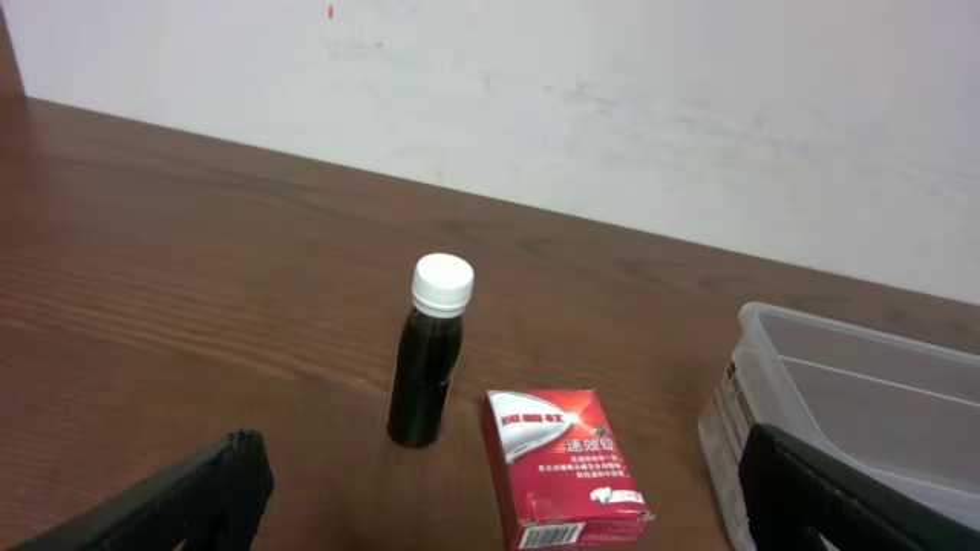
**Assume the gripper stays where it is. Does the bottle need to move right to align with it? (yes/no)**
yes

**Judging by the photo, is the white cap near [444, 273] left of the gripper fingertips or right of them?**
left

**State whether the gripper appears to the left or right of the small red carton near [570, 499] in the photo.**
left

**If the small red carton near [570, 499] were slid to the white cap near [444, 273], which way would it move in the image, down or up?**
up

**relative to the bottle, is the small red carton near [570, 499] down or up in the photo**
down

